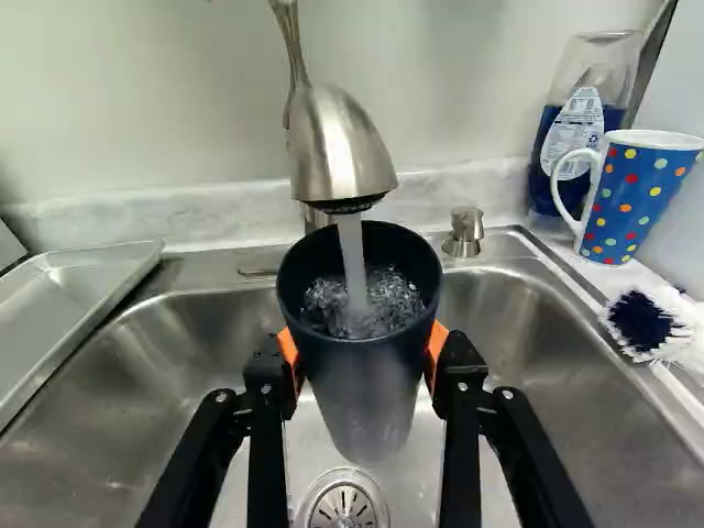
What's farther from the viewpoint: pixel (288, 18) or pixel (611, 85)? Pixel (611, 85).
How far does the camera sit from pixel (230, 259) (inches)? About 16.0 inches.
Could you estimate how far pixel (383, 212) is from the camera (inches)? About 16.9 inches.
